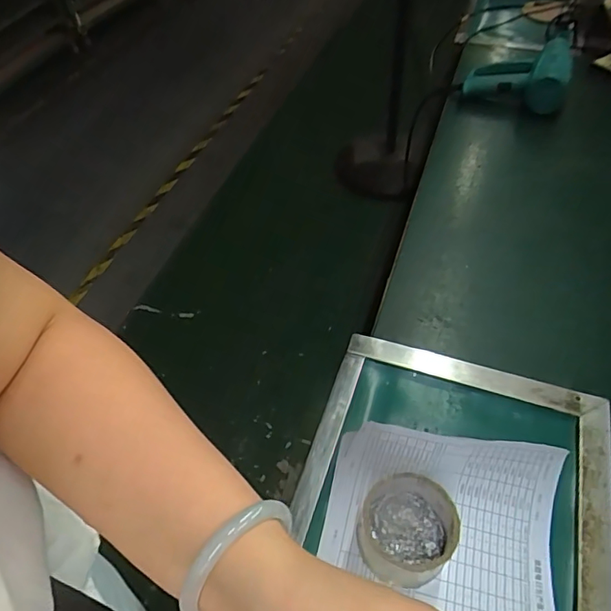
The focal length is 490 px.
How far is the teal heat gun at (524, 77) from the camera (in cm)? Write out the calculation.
Edges: (463, 96), (572, 53)
True size ~ 23.3 cm
Size in the image = sqrt((572 - 463)**2 + (96 - 53)**2) = 117 px
Distance = focal length * true size / size in the image = 490 * 23.3 / 117 = 97.6 cm
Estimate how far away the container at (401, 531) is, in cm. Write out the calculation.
Edges: (408, 472), (408, 588)
True size ~ 10.7 cm
Size in the image = 588 - 472 = 116 px
Distance = focal length * true size / size in the image = 490 * 10.7 / 116 = 45.2 cm
